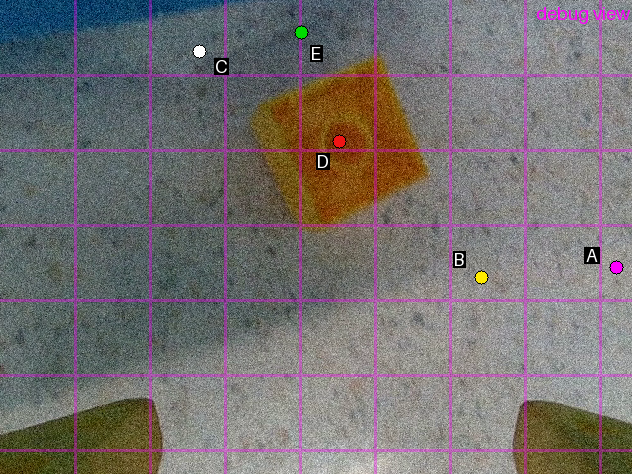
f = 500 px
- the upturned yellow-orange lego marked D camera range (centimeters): 12
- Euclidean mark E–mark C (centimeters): 3
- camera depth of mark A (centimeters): 17
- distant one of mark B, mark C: mark B
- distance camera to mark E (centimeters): 13
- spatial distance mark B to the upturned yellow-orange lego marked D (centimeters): 7
